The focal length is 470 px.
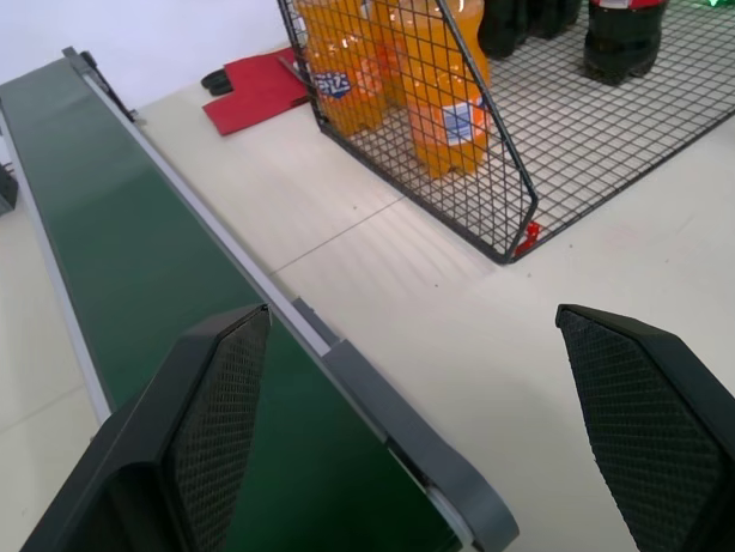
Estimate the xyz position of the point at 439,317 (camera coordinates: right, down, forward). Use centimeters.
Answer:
(4.4, 2.5, 28.9)

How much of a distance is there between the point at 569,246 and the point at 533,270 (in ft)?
0.101

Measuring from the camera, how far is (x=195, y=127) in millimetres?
522

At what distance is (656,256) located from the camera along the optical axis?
0.284m

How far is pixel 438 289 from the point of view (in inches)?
11.98

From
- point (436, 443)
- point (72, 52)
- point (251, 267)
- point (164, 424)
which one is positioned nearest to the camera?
point (164, 424)

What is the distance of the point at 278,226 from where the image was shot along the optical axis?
0.381 meters

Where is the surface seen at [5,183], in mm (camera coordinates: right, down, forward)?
(-372, -95, 487)

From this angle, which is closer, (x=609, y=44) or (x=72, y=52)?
(x=609, y=44)

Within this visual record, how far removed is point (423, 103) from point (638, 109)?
195mm

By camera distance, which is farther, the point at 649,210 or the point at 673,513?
the point at 649,210

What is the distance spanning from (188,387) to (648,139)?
394 mm

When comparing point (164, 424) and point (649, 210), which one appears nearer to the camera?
point (164, 424)

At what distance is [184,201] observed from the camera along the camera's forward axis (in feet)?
0.942

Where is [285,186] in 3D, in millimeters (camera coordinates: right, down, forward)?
(-71, -78, 415)

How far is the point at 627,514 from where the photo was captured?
78 mm

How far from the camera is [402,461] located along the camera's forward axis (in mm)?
158

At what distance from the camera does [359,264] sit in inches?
13.21

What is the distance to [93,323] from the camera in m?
0.228

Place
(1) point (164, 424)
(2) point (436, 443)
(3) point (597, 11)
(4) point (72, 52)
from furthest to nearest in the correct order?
1. (4) point (72, 52)
2. (3) point (597, 11)
3. (2) point (436, 443)
4. (1) point (164, 424)

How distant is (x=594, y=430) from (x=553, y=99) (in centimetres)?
39.5

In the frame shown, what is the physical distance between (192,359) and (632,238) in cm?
29.8

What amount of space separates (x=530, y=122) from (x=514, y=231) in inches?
5.31
